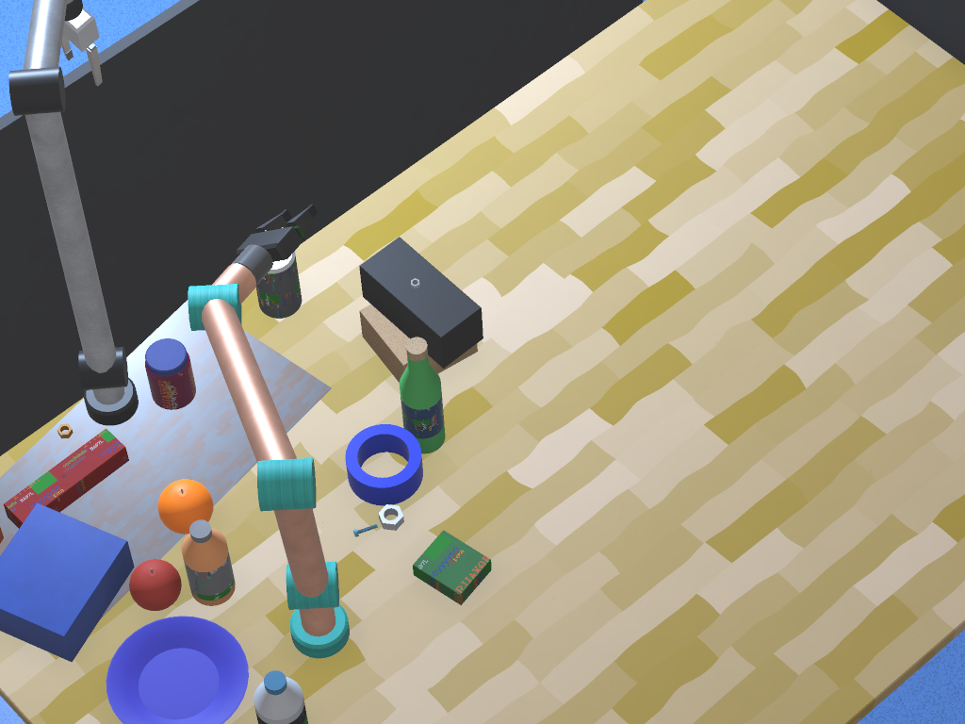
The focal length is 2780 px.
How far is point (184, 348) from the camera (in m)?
4.094
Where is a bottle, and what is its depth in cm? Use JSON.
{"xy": [422, 398], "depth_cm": 397.9}
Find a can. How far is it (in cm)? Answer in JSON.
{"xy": [280, 289], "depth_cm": 418.3}
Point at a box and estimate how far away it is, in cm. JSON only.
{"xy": [59, 581], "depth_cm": 390.4}
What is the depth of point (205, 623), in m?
3.918
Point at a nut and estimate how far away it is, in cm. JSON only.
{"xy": [391, 511], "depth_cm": 402.8}
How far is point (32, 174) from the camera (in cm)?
427.0
